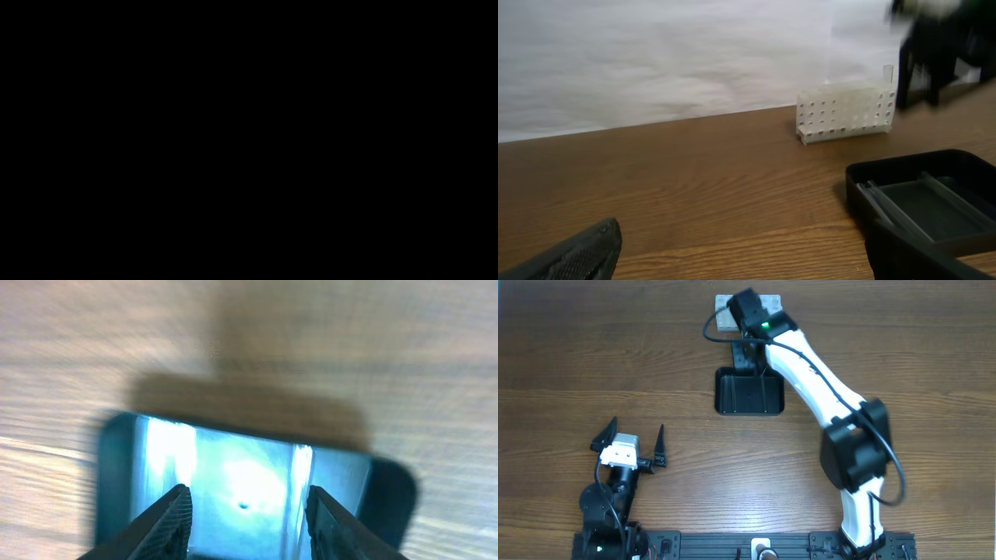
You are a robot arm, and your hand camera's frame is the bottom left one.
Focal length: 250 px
Q1. Still short of the black tray @ column 115, row 474 after the jaws advance 10 cm straight ahead? Reply YES or NO.
A1. NO.

Q2. How far apart sideways are the gripper tips and the black tray @ column 115, row 474, and in what direction? Answer in centimeters. Just the number. Positive means right.
A2. -9.2

